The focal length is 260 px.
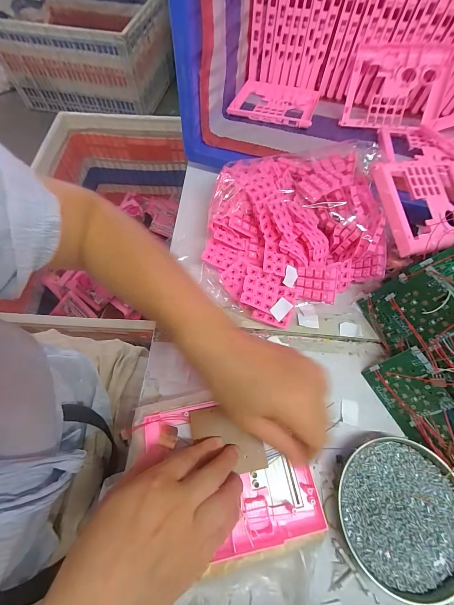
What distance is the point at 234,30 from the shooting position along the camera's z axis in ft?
1.541

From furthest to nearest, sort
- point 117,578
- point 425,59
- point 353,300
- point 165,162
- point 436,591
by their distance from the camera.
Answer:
1. point 165,162
2. point 425,59
3. point 353,300
4. point 436,591
5. point 117,578

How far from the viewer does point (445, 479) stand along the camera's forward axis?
0.950 feet

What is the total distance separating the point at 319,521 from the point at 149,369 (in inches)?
9.67

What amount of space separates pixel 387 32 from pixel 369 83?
2.88 inches

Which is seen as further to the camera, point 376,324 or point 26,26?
point 26,26

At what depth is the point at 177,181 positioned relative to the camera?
4.059 ft

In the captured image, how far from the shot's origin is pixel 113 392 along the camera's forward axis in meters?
0.380

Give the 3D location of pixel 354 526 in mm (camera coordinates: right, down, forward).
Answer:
(130, 230, 272)

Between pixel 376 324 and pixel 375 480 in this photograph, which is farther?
pixel 376 324

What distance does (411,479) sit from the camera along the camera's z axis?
0.959 ft

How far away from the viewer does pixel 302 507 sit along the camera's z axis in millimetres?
263

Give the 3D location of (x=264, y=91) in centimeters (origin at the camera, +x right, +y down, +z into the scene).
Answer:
(8.0, -45.6, 57.3)

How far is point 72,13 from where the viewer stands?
64.73 inches

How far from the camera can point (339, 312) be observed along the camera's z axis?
1.250ft

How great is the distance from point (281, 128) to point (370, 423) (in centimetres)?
52.9

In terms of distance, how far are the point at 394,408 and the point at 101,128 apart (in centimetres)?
124.0

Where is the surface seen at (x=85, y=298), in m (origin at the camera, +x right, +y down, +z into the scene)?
(-0.473, -0.014, 0.874)

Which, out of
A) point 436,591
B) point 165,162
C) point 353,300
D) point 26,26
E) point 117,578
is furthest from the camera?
point 26,26

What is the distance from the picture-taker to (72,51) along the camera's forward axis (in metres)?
1.344

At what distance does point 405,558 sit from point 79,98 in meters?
2.210

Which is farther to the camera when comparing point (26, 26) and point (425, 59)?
point (26, 26)

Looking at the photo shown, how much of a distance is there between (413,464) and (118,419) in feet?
1.211
